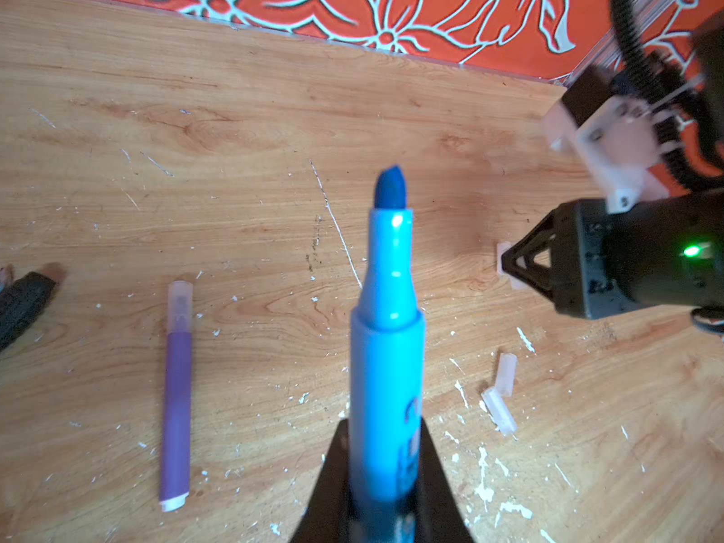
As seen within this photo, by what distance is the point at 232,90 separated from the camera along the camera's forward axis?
330 millimetres

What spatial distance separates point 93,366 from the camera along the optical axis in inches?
8.32

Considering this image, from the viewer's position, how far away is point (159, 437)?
0.682 feet

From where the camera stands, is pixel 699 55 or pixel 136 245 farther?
pixel 136 245

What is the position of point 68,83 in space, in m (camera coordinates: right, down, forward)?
(-0.261, -0.157, 0.278)

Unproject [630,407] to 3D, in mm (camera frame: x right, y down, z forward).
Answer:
(305, 144, 337)

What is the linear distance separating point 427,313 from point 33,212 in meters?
0.324

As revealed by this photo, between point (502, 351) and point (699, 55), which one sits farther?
point (502, 351)

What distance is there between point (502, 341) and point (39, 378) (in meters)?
0.368

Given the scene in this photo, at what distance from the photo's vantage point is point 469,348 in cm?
30.3

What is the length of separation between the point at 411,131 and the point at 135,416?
0.386 metres

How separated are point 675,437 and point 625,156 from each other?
35.3cm

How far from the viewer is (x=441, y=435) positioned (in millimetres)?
263

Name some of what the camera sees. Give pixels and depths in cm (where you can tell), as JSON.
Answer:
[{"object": "blue pen", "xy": [384, 352]}, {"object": "purple pen", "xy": [177, 413], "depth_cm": 20.6}]

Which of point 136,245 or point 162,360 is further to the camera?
point 136,245

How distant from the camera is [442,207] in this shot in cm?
36.4

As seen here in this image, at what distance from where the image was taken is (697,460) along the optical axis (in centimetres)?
33.7

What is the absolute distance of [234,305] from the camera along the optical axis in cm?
25.1
